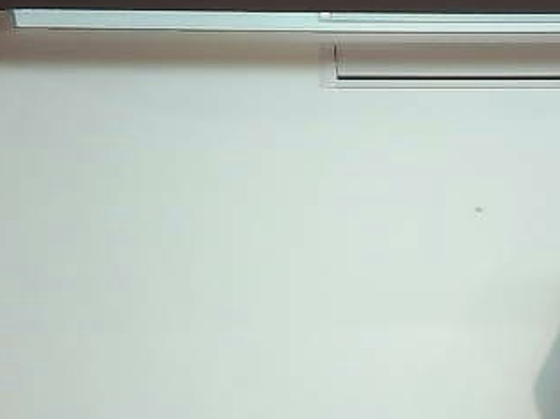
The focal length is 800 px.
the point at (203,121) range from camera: 60 centimeters
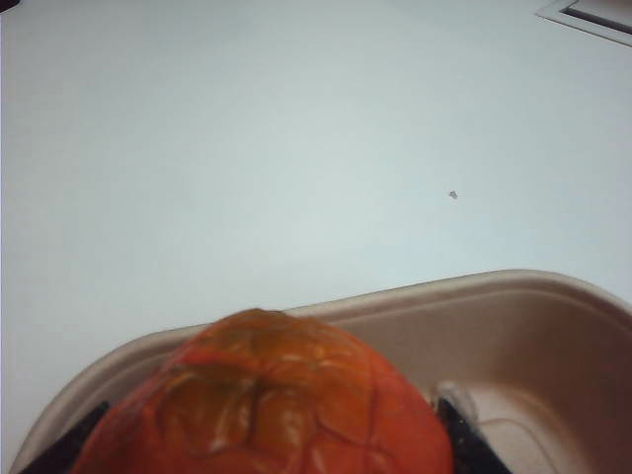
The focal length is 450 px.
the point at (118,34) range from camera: 40 centimeters
